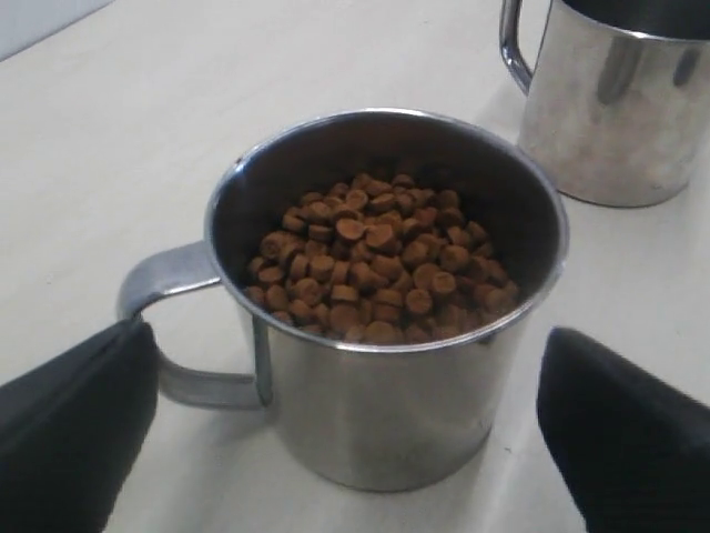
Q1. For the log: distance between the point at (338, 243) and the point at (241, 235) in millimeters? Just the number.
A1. 26

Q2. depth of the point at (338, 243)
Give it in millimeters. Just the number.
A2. 146

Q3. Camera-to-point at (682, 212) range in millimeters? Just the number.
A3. 232

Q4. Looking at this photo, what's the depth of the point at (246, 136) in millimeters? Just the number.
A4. 283

